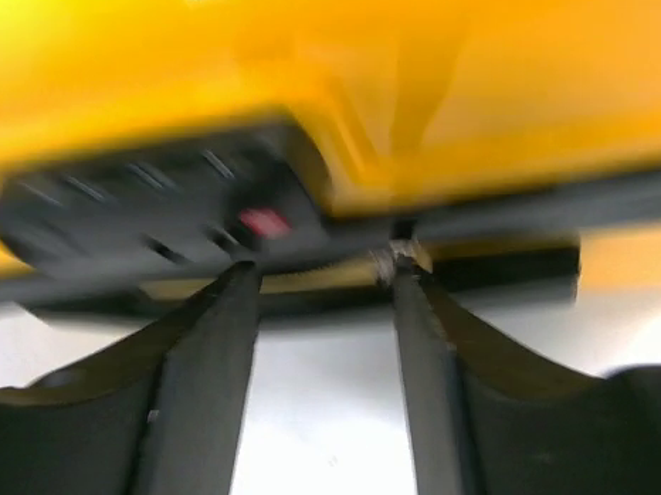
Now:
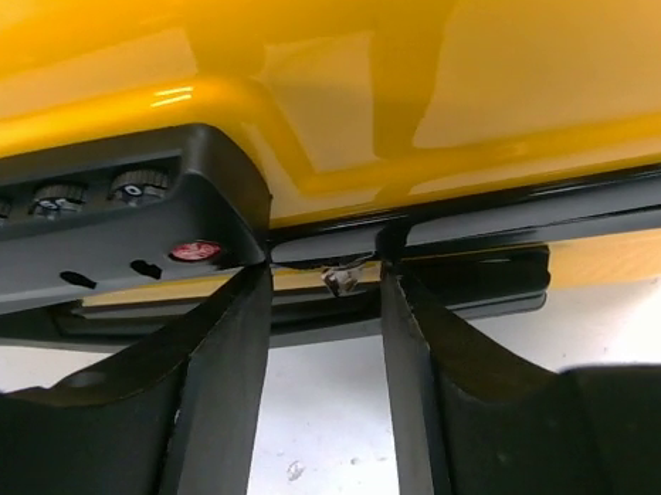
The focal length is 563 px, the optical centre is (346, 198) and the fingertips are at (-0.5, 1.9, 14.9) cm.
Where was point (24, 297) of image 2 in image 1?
[117, 268]
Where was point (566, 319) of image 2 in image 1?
[596, 320]
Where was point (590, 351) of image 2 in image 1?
[620, 352]
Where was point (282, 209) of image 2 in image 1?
[336, 195]
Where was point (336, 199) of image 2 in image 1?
[384, 186]
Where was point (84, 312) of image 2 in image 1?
[152, 296]
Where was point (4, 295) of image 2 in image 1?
[100, 265]
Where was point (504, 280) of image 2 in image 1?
[535, 277]
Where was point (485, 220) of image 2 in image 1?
[516, 207]
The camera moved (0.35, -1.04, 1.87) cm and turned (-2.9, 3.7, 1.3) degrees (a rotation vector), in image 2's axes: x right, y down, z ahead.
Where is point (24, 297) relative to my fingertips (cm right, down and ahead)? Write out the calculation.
Match in image 1: (117, 268)
Lens distortion: small
With the camera's turn undone = (117, 268) rotated by (2.9, -3.7, -1.3) degrees = (76, 247)
Parallax in x = 76 − 24 = 52 px
Pixels from centre = 76 − 346 = -270 px
Depth = (focal length × move right − pixels from centre × move ahead) ÷ parallax = (563 × 0.35 − (-270) × 1.87) ÷ 52 = (197.05 − (-504.9)) ÷ 52 = 701.95 ÷ 52 = 13.5 cm
Right of the camera = (x − centre x) × depth ÷ focal length = (24 − 346) × 13.5 ÷ 563 = -7.7 cm
Down from the camera = (y − centre y) × depth ÷ focal length = (297 − 198) × 13.5 ÷ 563 = 2.4 cm
Offset = (right, down, depth) − fingertips = (-7.7, 2.4, 13.5) − (-0.5, 1.9, 14.9) = (-7.2, 0.5, -1.4) cm
Would the fingertips close on that exact spot? no
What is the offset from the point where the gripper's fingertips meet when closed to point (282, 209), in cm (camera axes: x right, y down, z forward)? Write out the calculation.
Match in image 1: (336, 195)
Lens distortion: small
With the camera's turn undone = (336, 195) rotated by (2.9, -3.7, -1.3) degrees = (299, 167)
Parallax in y = 167 − 209 = -42 px
Pixels from centre = 167 − 198 = -31 px
Depth = (focal length × move down − pixels from centre × move ahead) ÷ parallax = (563 × (-1.04) − (-31) × 1.87) ÷ (-42) = (-585.52 − (-57.97)) ÷ (-42) = -527.55 ÷ (-42) = 12.6 cm
Right of the camera = (x − centre x) × depth ÷ focal length = (282 − 346) × 12.6 ÷ 563 = -1.4 cm
Down from the camera = (y − centre y) × depth ÷ focal length = (209 − 198) × 12.6 ÷ 563 = 0.2 cm
Offset = (right, down, depth) − fingertips = (-1.4, 0.2, 12.6) − (-0.5, 1.9, 14.9) = (-0.9, -1.7, -2.3) cm
Would the fingertips close on that exact spot? no
